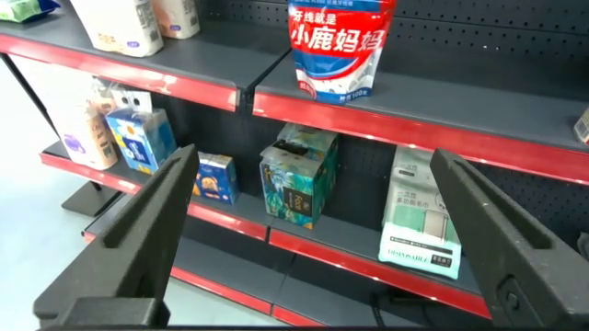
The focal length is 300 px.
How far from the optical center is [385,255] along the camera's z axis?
0.686 metres

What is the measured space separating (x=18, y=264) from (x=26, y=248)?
0.215ft

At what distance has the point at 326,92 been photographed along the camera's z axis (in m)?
0.471

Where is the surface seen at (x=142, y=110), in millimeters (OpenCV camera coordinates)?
(-402, -161, 792)

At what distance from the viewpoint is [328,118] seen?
48.4 centimetres

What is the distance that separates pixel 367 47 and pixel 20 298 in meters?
1.380

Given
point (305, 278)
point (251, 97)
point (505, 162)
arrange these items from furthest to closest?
point (305, 278), point (251, 97), point (505, 162)

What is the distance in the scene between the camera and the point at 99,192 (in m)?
1.371

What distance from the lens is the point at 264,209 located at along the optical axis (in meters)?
0.806

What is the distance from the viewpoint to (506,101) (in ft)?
1.582

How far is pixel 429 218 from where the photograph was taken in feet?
2.288

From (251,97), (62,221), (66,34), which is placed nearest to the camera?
(251,97)

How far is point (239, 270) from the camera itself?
1.032 metres

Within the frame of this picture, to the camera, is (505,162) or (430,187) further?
(430,187)

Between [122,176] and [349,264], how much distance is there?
68.0 centimetres

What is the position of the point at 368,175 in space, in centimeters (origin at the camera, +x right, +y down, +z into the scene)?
(22.2, 1.0, 90.7)

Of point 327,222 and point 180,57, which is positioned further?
point 327,222

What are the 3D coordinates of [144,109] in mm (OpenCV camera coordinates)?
(-395, -163, 789)

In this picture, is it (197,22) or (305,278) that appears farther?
(305,278)

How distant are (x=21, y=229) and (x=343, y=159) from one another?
53.08 inches

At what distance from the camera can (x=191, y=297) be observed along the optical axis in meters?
1.089

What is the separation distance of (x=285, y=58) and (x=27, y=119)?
1.872 m

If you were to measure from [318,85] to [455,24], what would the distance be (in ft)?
1.196
